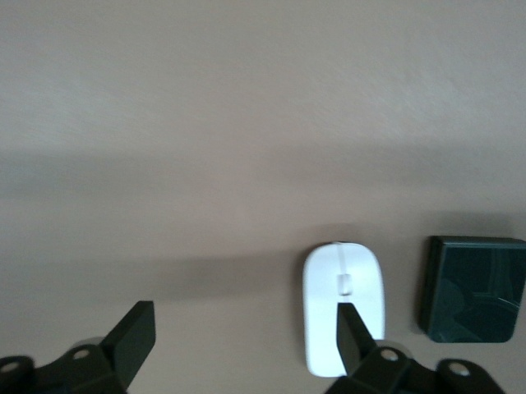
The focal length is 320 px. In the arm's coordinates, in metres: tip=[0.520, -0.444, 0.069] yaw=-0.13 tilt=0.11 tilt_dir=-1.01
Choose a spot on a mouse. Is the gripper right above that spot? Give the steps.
Mouse: at (323, 308)
Where the gripper would land: (244, 266)
Offset right in the image ≈ 0.055 m
Offset up in the image ≈ -0.025 m
Image right, in the arm's axes = (cos(yaw), sin(yaw)) = (cos(-0.13), sin(-0.13)) = (0.992, -0.130)
Image up, in the arm's axes = (-sin(yaw), cos(yaw)) = (0.130, 0.992)
Move = offset right × image right + offset up × image up = 0.055 × (0.992, -0.130) + (-0.025) × (0.130, 0.992) = (0.051, -0.032) m
Target = tip + move = (0.520, -0.444) + (0.051, -0.032) = (0.571, -0.476) m
Distance to move = √(0.051² + (-0.032)²) = 0.060 m
Lined up (within 0.02 m)? 0.060 ≥ 0.02, so no
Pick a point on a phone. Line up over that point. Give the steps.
Phone: at (472, 289)
Where the gripper would land: (244, 266)
Offset right in the image ≈ 0.171 m
Offset up in the image ≈ -0.021 m
Image right, in the arm's axes = (cos(yaw), sin(yaw)) = (cos(-0.13), sin(-0.13)) = (0.992, -0.130)
Image up, in the arm's axes = (-sin(yaw), cos(yaw)) = (0.130, 0.992)
Move = offset right × image right + offset up × image up = 0.171 × (0.992, -0.130) + (-0.021) × (0.130, 0.992) = (0.167, -0.043) m
Target = tip + move = (0.520, -0.444) + (0.167, -0.043) = (0.687, -0.487) m
Distance to move = √(0.167² + (-0.043)²) = 0.172 m
Lined up already (within 0.02 m)? 0.172 ≥ 0.02, so no
